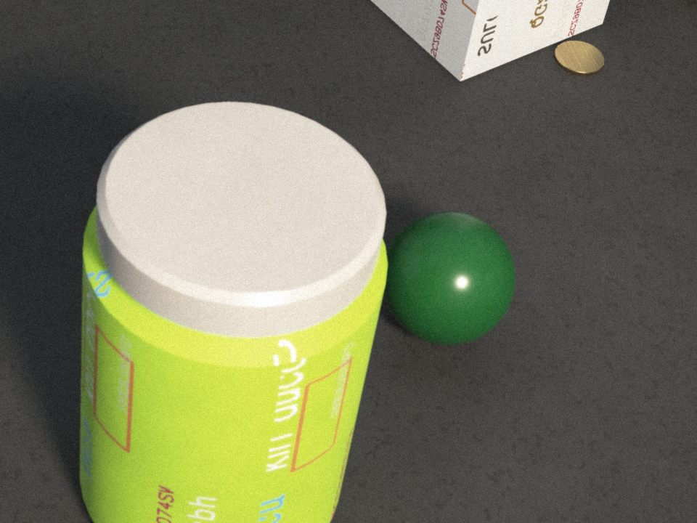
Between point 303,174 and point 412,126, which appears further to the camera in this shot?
point 412,126

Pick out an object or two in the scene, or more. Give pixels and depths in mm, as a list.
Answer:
- jar [226, 318]: 358 mm
- ball [449, 277]: 482 mm

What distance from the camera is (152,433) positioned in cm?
39.0

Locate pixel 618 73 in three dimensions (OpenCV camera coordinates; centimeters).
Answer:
(10.7, -7.5, 62.4)

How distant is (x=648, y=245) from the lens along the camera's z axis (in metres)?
0.558

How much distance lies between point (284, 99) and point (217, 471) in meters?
0.222

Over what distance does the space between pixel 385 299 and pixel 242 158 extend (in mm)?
128

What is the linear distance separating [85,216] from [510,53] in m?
0.185

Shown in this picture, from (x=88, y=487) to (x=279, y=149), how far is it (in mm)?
115

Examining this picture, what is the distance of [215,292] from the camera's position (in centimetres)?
35.5

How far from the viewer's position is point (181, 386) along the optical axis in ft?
1.225

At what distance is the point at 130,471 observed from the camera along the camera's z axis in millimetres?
407

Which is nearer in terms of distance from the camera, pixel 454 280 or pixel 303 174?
pixel 303 174

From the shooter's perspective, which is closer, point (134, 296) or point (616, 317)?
point (134, 296)

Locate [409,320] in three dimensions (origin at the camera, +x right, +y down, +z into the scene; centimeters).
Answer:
(1.9, 1.9, 49.3)

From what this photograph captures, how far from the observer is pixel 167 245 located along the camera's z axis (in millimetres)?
362

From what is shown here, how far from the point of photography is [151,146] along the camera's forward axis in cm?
38.4

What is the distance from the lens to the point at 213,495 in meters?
0.403
